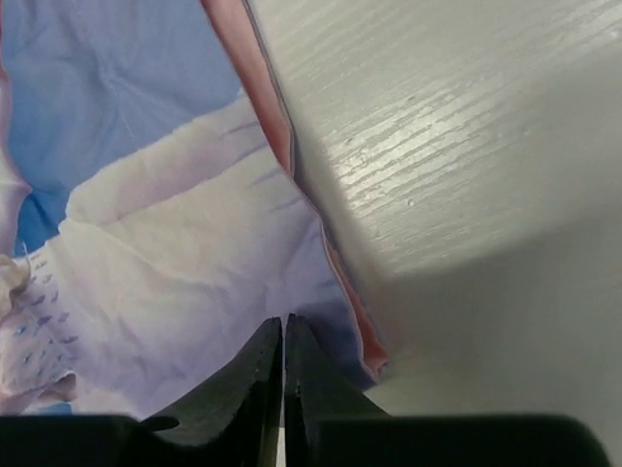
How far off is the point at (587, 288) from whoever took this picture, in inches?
4.4 inches

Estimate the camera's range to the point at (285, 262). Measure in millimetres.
139 millimetres

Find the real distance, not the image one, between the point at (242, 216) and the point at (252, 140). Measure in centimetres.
2.1 centimetres

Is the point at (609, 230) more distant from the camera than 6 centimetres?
yes

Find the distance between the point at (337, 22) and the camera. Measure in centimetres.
12.6 centimetres

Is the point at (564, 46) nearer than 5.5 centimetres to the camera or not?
no

